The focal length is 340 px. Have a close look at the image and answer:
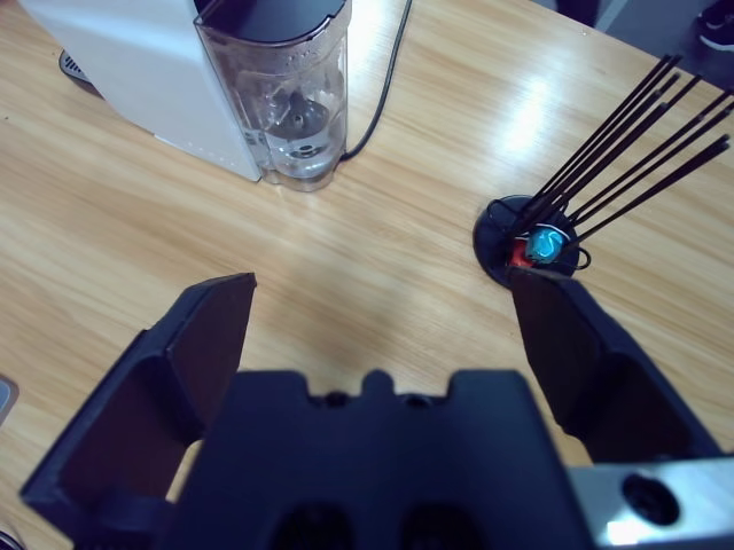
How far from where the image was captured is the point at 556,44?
0.443 m

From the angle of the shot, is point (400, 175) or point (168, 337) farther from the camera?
point (400, 175)

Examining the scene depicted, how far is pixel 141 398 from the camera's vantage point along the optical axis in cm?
6.8

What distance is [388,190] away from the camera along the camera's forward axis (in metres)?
0.369

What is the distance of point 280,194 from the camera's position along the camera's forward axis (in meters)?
0.358

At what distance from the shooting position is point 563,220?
35.0 cm

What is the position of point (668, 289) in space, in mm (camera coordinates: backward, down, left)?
(-364, -2, -315)

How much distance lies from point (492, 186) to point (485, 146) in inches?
2.06

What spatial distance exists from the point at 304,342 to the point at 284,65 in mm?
218

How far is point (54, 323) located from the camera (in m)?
0.307

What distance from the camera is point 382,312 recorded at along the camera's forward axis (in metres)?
0.333

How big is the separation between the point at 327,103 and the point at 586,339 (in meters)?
0.262

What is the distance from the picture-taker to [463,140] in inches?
15.46

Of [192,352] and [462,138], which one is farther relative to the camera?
[462,138]

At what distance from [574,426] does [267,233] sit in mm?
320

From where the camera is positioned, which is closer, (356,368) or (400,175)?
(356,368)

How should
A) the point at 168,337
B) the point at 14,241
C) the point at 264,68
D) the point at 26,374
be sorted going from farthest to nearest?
the point at 14,241 → the point at 26,374 → the point at 264,68 → the point at 168,337

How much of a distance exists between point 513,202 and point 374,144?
0.541ft

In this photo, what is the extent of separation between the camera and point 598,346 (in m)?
0.073

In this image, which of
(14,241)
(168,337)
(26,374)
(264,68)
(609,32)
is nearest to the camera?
(168,337)

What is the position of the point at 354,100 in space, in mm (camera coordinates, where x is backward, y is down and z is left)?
(-396, -223, 25)

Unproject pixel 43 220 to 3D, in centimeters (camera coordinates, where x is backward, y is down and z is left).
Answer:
(-33.1, -7.1, 33.2)

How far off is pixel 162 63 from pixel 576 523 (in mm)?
327
